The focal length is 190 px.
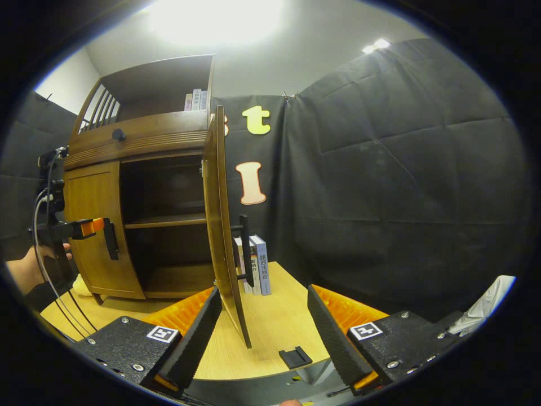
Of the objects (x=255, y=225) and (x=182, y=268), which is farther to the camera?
(x=255, y=225)

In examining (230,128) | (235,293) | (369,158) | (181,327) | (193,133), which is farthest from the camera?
(230,128)

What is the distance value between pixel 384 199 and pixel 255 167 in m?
0.870

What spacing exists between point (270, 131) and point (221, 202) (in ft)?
3.913

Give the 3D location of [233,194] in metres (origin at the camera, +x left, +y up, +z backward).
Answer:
(0.245, 0.066, -1.184)

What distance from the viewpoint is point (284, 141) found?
1230 mm

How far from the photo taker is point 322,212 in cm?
84.8

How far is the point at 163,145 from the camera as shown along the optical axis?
435 mm

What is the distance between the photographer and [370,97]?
0.570 meters

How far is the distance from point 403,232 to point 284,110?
1.280 m

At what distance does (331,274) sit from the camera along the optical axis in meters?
0.764

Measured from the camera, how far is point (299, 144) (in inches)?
41.51

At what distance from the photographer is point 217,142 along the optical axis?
8.91 inches

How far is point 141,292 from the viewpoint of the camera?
0.410 metres

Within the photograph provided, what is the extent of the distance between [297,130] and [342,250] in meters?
0.855

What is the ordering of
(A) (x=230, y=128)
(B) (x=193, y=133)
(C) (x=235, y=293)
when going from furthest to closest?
(A) (x=230, y=128) → (B) (x=193, y=133) → (C) (x=235, y=293)

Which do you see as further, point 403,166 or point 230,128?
point 230,128

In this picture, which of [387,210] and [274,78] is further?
[274,78]

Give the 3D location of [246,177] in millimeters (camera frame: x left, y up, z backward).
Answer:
(160, 197, -1203)

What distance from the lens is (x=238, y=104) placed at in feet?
4.015

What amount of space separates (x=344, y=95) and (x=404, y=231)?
76.0 centimetres

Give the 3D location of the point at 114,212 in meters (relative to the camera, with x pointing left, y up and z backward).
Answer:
(0.456, -0.028, -0.387)

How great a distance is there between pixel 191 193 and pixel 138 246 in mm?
432
